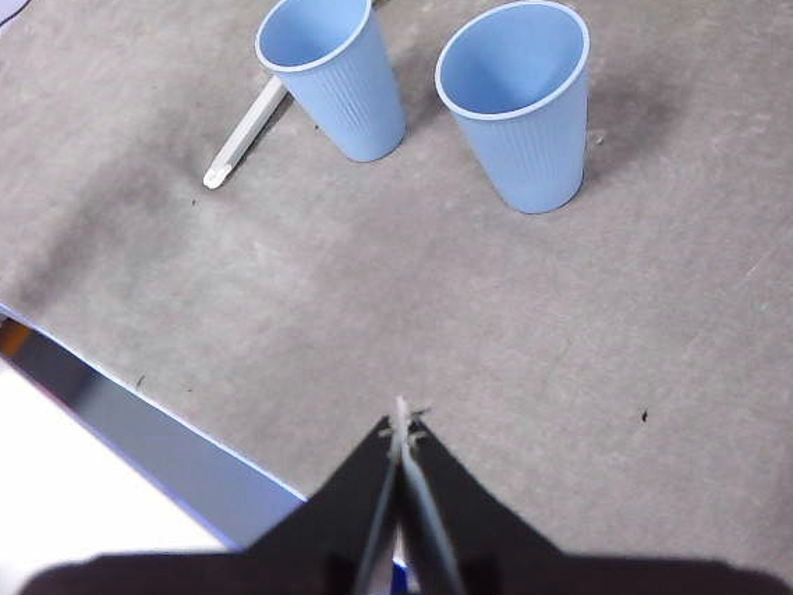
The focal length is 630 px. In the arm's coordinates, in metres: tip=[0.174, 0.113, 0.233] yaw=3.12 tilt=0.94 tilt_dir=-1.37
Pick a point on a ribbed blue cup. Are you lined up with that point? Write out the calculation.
Ribbed blue cup: at (318, 41)
Spot straight below the gripper: (531, 583)
Gap right in the image ≈ -0.105 m
Gap up in the image ≈ 0.352 m
Image right, in the arm's axes = (cos(yaw), sin(yaw)) = (cos(3.12), sin(3.12)) = (-1.000, 0.022)
Image up, in the arm's axes = (-sin(yaw), cos(yaw)) = (-0.022, -1.000)
Move = gap right × image right + gap up × image up = -0.105 × (-1.000, 0.022) + 0.352 × (-0.022, -1.000) = (0.097, -0.354) m
Target = tip + move = (0.174, 0.113) + (0.097, -0.354) = (0.271, -0.241) m
Length of the move = √(0.097² + (-0.354)²) = 0.367 m
Lined up (within 0.02 m)? 0.367 ≥ 0.02, so no
